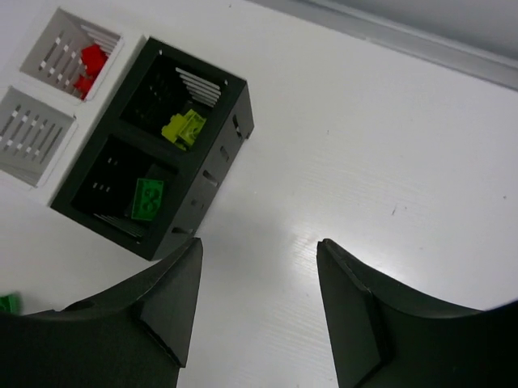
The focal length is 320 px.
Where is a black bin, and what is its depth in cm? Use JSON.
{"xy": [167, 82], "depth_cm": 34.4}
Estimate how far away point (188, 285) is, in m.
0.119
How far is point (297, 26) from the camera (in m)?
0.443
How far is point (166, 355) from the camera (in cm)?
9.2
